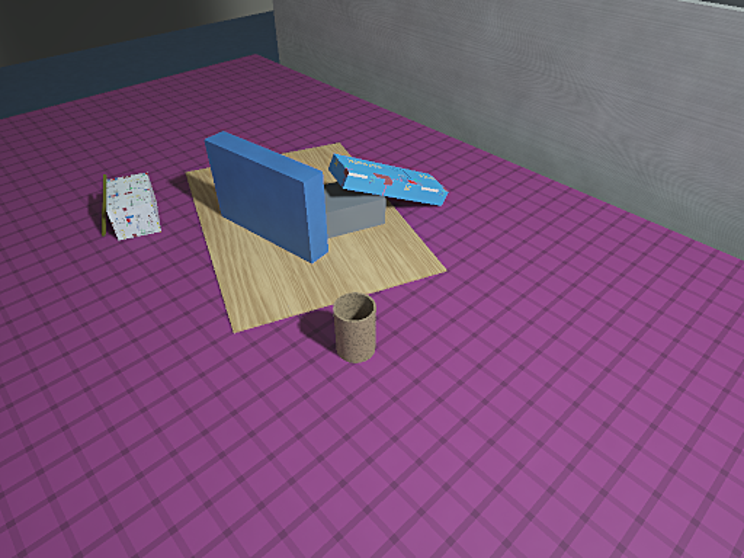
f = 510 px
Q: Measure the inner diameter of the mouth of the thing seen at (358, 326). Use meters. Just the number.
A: 0.042
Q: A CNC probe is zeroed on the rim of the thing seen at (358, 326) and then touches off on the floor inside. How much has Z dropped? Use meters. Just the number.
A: 0.062
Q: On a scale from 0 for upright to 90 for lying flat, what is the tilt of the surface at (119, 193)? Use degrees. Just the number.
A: 90
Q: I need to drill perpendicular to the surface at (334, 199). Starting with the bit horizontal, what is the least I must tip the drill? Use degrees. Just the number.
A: 90
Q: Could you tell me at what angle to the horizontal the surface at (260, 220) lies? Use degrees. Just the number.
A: 90
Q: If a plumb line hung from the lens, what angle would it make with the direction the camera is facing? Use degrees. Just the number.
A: 49
